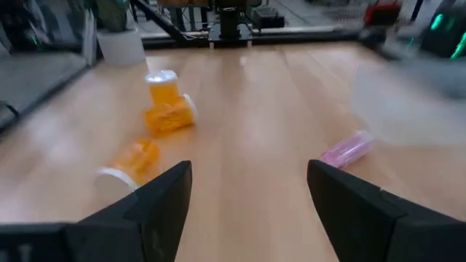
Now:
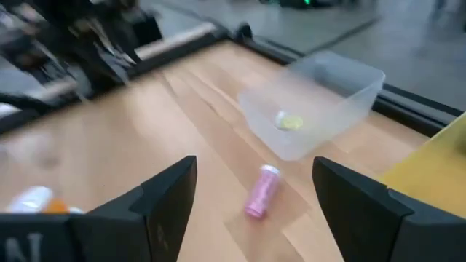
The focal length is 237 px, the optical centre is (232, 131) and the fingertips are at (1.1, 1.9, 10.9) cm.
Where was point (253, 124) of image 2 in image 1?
[354, 105]
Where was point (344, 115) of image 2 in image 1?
out of view
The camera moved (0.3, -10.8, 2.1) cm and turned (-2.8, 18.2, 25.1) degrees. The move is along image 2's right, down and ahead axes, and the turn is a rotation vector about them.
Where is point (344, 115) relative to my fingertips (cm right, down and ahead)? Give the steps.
Match in image 1: out of view, so can't triangulate
Estimated depth ≈ 33.0 cm
Right of the camera = (x - centre x) · depth / focal length = (344 - 232) · 33.0 / 237 = 15.6 cm
Down from the camera = (y - centre y) · depth / focal length = (115 - 131) · 33.0 / 237 = -2.2 cm
Offset = (right, down, depth) - fingertips = (15.6, -2.2, 33.0) - (1.1, 1.9, 10.9) = (14.5, -4.1, 22.1) cm
Between the fingers? no
